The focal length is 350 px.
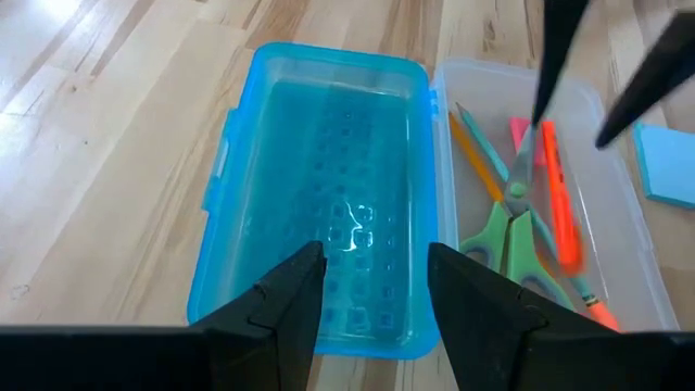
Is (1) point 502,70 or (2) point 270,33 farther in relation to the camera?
(2) point 270,33

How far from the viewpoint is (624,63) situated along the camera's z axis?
35.7cm

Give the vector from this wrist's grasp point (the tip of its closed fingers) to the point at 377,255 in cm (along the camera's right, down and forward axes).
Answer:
(0.9, 2.0, 13.0)

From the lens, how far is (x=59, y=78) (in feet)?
0.910

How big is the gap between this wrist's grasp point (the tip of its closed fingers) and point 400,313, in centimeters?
12.9

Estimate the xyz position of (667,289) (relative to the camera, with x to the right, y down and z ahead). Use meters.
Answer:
(0.233, 0.067, 0.256)

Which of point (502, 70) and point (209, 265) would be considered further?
point (502, 70)

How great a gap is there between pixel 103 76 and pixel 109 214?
0.125 metres

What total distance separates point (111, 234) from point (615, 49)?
0.491 meters

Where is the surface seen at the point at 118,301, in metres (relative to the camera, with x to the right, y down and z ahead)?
(-0.141, 0.063, 0.213)

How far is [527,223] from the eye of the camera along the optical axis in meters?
0.251

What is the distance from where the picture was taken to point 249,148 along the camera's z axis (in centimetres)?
25.5

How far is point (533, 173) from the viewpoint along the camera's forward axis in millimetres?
279

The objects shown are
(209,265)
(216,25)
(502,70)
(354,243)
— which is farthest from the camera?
(216,25)

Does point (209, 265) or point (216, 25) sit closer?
point (209, 265)

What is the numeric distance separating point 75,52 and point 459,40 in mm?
344

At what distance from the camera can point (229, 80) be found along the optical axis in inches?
11.57

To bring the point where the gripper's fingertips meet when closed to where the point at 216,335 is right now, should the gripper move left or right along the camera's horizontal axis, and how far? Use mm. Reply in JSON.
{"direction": "left", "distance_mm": 24}

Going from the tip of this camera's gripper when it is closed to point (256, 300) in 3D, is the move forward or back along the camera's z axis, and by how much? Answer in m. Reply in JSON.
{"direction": "back", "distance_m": 0.042}

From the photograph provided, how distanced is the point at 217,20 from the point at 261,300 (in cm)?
33.3

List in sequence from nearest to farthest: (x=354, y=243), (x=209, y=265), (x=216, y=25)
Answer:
(x=209, y=265) → (x=354, y=243) → (x=216, y=25)

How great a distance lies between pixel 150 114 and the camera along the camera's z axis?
10.71 inches

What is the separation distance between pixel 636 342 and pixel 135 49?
36.7cm

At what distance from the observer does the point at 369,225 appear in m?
0.248

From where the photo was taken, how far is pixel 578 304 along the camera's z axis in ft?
0.785

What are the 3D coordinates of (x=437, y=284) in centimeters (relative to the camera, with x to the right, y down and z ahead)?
(2.4, 2.3, 9.6)

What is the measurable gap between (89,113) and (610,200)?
16.40 inches
